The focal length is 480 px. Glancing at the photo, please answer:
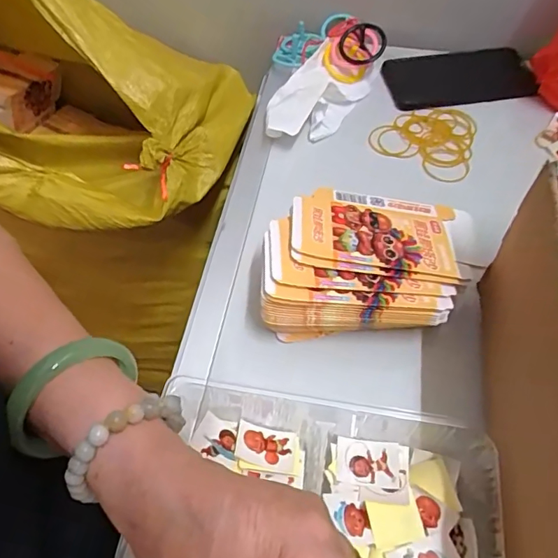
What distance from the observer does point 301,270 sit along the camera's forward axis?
0.333 m

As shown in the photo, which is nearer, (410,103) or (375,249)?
(375,249)

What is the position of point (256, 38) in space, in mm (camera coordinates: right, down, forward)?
(-31, -325, 655)

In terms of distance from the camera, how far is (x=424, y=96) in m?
0.520

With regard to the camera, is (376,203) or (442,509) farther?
(376,203)

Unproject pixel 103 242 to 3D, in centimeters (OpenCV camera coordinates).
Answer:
(-27.7, -5.7, 74.7)

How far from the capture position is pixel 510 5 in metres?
0.536

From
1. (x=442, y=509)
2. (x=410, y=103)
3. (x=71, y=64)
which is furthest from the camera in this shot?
(x=71, y=64)

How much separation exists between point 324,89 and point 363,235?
0.222 m

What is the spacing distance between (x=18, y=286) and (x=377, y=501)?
257 millimetres

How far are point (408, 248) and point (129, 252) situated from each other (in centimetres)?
51.4

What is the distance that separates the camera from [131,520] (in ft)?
0.658

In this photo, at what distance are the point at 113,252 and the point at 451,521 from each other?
0.619m

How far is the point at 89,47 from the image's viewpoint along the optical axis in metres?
0.468

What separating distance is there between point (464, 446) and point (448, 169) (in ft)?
0.900

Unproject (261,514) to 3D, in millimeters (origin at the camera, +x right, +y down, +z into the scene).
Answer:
(-7, 97, 197)

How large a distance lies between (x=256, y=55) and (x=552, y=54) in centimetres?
37.0

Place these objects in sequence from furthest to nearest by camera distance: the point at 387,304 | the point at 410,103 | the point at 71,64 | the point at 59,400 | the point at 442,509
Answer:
the point at 71,64, the point at 410,103, the point at 387,304, the point at 442,509, the point at 59,400

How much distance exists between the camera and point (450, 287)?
0.345 meters

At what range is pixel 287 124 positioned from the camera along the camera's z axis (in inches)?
18.40

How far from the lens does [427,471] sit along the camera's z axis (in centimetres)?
31.7

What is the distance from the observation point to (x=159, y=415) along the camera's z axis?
239 mm

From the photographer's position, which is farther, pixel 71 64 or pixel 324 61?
pixel 71 64
